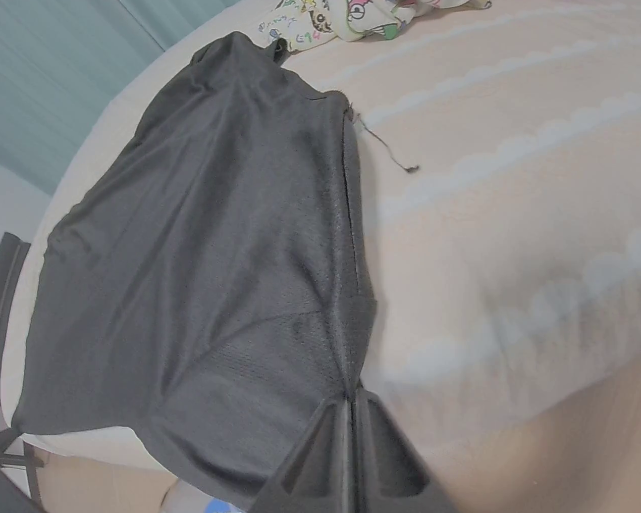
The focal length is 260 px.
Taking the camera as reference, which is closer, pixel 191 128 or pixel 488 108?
pixel 488 108

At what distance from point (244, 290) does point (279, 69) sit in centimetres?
20.4

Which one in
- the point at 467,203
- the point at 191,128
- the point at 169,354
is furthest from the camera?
the point at 191,128

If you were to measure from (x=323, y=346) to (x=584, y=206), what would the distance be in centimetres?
13.8

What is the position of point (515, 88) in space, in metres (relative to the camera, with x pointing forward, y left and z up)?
(0.127, -0.126, 0.113)

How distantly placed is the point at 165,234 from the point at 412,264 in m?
0.176

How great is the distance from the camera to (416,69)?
0.171m

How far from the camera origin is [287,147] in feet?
0.541

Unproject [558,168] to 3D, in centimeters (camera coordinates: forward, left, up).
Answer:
(9.7, -12.0, 4.5)

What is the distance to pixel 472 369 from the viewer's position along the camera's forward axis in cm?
9.0

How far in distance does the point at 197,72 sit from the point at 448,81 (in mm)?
311

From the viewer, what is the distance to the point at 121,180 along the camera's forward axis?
0.939 ft

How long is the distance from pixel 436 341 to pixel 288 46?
12.95 inches

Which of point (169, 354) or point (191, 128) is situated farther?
point (191, 128)

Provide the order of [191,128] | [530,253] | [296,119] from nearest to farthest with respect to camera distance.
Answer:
[530,253] → [296,119] → [191,128]

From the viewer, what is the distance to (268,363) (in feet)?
0.360

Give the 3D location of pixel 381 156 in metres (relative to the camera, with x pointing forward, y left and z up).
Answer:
(0.146, -0.035, 0.059)

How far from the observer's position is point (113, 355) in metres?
0.163

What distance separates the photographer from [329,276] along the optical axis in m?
0.117

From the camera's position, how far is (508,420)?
3.42 inches

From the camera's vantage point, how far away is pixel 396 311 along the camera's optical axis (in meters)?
0.107

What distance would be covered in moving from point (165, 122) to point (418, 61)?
0.317 meters
